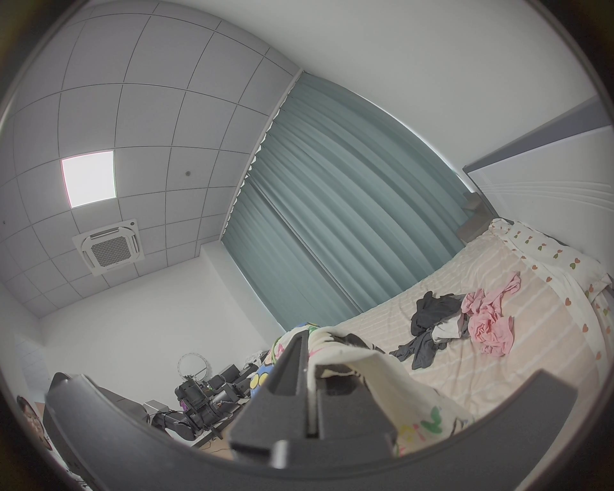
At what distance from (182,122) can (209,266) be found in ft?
8.46

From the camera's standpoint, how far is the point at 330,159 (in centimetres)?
165.8

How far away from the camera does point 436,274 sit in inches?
41.12

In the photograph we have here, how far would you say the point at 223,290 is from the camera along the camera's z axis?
2.92 meters

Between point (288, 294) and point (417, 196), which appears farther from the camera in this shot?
point (288, 294)

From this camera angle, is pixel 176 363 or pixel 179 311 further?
pixel 179 311

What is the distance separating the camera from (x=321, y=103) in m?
1.51

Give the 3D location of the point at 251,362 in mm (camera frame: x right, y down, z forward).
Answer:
(-918, 1943, 2327)

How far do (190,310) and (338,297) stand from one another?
2.61m

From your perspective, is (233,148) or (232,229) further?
(232,229)

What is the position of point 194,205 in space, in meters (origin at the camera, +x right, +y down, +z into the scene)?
(-1.713, -0.616, 2.202)

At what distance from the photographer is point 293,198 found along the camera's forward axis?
2058 mm

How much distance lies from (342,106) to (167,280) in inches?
152.24

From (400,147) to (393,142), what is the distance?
0.08m

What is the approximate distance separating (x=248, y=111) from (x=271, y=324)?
132.21 inches

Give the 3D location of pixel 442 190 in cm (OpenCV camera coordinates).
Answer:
(121.8, -48.8, 118.7)

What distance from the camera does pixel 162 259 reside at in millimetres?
2448

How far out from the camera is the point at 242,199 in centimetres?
265.1

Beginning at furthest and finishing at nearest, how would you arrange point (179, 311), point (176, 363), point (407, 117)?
point (179, 311), point (176, 363), point (407, 117)

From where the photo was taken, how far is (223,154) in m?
1.89

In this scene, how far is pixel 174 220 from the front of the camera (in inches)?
82.36

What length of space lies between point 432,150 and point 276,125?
1.87 metres

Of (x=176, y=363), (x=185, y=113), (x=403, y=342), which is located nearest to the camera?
(x=403, y=342)
